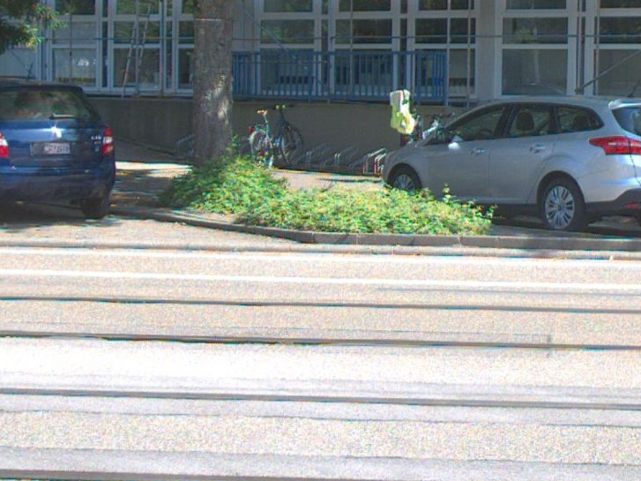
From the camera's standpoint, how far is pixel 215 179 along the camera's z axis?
17.0 meters

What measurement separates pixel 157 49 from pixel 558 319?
21.6 metres

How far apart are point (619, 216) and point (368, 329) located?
631cm

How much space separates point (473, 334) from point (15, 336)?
9.00 feet

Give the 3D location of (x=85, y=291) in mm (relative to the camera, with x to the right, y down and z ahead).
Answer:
(-1715, 352, 10904)

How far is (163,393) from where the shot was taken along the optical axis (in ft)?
23.7

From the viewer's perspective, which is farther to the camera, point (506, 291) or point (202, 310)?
point (506, 291)

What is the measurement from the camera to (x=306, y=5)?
2989cm

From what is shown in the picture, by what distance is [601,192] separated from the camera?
14.7 m

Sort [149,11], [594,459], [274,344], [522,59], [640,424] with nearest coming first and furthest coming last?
[594,459] < [640,424] < [274,344] < [522,59] < [149,11]

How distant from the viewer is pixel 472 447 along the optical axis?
6083 mm

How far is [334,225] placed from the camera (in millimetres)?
14224

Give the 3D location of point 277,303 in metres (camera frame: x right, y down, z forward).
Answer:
(-0.30, 0.42, 10.32)

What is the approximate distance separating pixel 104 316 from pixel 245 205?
7.18 meters

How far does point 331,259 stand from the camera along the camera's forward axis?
44.6 feet

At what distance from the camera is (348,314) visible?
965 centimetres

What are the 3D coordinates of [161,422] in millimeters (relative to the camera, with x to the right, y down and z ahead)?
(-698, 766, 6563)

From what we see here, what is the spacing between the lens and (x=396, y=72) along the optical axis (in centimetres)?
2670

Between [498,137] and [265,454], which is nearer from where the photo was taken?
[265,454]

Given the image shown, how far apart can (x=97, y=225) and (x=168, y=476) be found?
11076 millimetres

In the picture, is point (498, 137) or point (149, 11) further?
point (149, 11)

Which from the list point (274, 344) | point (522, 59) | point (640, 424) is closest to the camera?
point (640, 424)

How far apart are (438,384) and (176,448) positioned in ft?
5.56
